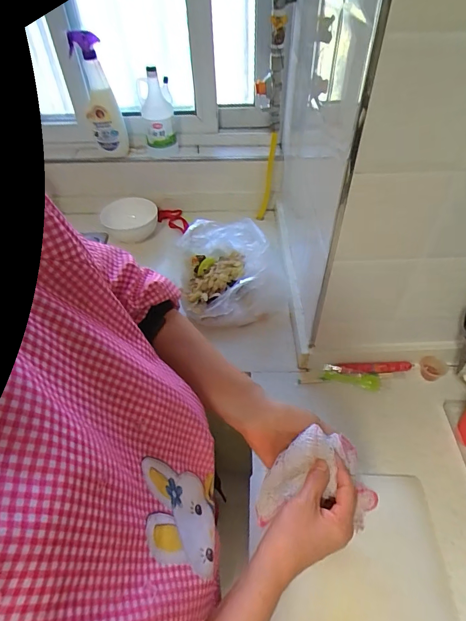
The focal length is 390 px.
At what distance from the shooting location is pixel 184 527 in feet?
1.05

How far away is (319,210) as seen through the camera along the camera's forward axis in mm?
1330

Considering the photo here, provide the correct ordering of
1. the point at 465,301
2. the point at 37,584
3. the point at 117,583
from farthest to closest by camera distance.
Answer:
the point at 465,301
the point at 117,583
the point at 37,584

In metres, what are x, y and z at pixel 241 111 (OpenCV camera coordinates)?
(0.025, -0.601, 1.164)

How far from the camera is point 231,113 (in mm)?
1167

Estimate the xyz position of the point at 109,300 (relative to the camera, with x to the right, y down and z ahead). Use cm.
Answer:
(-10.9, -0.9, 33.9)

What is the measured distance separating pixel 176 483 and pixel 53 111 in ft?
4.27

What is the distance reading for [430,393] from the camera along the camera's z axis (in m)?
0.76

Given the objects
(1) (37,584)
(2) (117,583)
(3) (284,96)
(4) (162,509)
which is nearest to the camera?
(1) (37,584)

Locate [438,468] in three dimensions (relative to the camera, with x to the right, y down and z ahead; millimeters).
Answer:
(350, 270, 658)

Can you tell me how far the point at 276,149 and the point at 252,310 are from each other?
0.55m

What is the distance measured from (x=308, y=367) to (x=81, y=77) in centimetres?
96.0

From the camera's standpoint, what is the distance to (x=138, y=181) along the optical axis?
1.22 m

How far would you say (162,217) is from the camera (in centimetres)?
124.1

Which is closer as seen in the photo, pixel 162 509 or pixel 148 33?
pixel 162 509

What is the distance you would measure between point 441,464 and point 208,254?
67.4 centimetres

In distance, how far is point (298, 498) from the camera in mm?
383

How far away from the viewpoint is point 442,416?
2.370ft

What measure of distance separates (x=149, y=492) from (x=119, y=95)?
113.0 centimetres

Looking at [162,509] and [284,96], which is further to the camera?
[284,96]

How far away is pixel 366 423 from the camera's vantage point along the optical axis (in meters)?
0.72

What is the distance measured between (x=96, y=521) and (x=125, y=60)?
1.13 metres

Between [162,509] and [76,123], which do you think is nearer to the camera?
[162,509]
